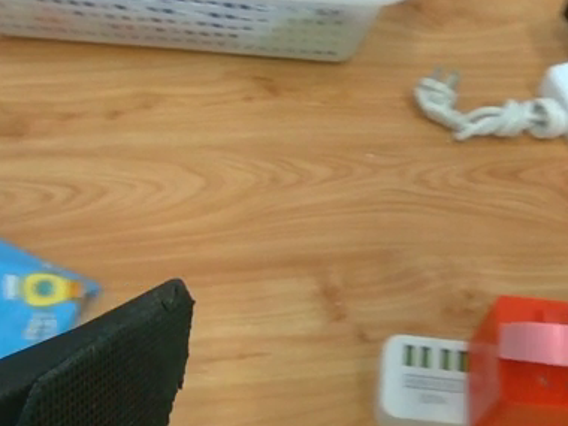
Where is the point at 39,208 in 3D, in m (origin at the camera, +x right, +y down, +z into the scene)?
(-0.158, -0.003, 0.451)

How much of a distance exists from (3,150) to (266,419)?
10.23 inches

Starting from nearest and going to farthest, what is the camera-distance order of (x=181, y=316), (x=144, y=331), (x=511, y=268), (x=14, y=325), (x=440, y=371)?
(x=144, y=331)
(x=181, y=316)
(x=440, y=371)
(x=14, y=325)
(x=511, y=268)

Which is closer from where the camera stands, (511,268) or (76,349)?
(76,349)

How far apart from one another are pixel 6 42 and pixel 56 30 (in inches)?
1.81

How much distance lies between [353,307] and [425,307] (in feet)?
0.16

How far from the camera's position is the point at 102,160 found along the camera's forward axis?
470mm

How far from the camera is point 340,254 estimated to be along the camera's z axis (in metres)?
0.44

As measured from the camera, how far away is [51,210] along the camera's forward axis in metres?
0.45

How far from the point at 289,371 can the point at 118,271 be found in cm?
12.6

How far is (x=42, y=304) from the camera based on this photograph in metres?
0.41

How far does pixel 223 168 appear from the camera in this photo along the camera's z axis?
0.47 m

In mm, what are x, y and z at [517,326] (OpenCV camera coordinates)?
(112, 54, 297)

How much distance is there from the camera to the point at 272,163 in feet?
1.55

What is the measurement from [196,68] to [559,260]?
308mm

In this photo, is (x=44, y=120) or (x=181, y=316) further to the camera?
(x=44, y=120)

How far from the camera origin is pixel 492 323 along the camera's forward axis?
0.32 m

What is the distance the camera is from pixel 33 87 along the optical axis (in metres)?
0.50

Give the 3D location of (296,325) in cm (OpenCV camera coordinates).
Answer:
(1.0, 7.1, 41.1)

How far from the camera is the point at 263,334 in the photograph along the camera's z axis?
409 millimetres

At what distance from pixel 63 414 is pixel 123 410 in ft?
0.07

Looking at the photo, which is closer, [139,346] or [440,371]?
[139,346]

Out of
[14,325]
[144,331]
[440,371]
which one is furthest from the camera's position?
[14,325]
